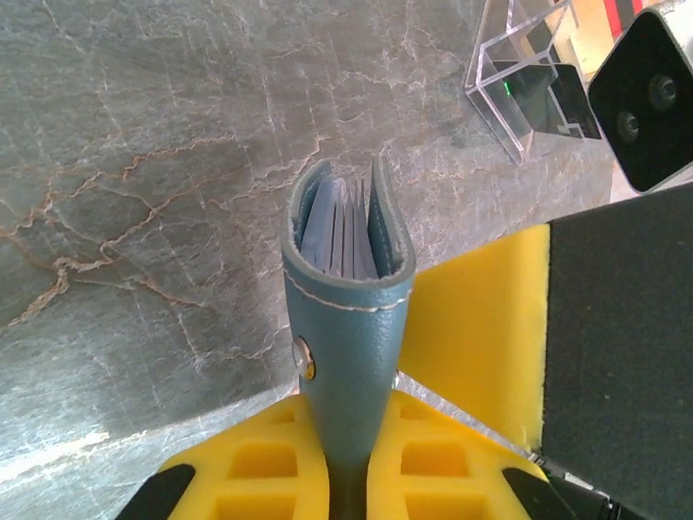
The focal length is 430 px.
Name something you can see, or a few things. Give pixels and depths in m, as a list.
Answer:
- card holder (347, 293): 0.053 m

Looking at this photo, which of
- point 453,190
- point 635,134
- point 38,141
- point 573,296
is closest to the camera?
point 573,296

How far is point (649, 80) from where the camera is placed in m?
0.123

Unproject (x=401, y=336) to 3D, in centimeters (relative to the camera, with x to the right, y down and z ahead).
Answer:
(0.9, 1.1, 6.1)

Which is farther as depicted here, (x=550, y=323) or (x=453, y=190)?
(x=453, y=190)

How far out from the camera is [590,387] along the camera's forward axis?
0.205ft

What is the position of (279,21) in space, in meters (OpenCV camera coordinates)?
(-0.023, -0.091, 0.160)

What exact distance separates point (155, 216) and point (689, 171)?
0.160 m

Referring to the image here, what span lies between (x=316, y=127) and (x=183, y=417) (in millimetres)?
123

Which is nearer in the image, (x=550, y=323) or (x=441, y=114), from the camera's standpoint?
(x=550, y=323)

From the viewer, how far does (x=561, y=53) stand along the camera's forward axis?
24.9cm

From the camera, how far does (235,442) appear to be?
0.070 meters

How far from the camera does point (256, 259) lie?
0.163 meters

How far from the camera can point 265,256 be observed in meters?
0.166

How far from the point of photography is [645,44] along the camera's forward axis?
12.0 cm

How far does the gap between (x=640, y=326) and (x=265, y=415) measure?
0.064 m

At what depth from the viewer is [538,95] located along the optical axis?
281mm

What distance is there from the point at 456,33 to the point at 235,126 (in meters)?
0.170
